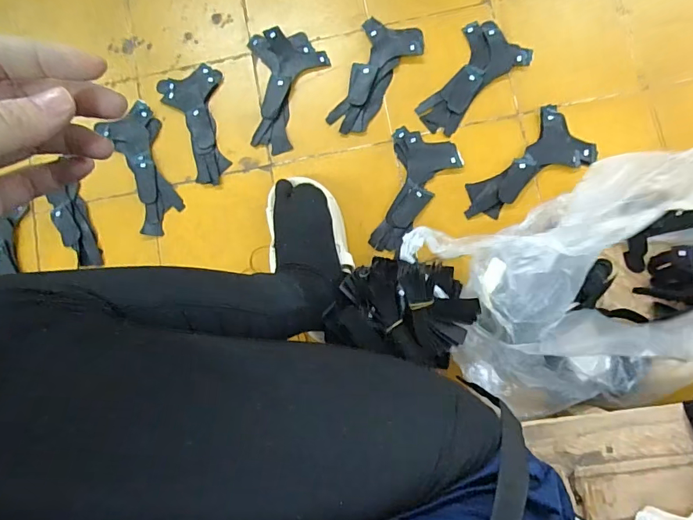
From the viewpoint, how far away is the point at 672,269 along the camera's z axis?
600mm

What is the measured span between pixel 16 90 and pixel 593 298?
0.651 metres

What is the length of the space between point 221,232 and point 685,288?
0.652 metres

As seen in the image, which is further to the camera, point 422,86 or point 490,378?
point 422,86

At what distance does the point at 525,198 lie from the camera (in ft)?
2.155

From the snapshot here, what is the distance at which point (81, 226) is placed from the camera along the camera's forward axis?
0.668 meters

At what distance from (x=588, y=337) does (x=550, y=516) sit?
29.3 centimetres

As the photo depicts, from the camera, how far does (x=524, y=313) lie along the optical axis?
1.712 feet

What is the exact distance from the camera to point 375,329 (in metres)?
0.559

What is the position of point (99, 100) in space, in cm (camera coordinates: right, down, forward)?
(-10.5, -6.8, 18.9)

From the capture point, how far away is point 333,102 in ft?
2.269

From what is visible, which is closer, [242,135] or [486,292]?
[486,292]

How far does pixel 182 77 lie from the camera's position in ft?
2.325

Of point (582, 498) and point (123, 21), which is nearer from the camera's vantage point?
point (582, 498)

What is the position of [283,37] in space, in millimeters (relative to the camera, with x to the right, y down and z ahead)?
(-100, -352, 702)

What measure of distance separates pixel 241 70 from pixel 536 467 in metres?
0.666

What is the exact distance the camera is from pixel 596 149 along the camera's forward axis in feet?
2.150

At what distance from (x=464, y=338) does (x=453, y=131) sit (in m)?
0.317

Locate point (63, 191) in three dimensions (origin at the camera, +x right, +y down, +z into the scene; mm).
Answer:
(-426, -104, 668)

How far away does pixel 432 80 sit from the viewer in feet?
2.257

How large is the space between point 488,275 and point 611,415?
21.4 cm
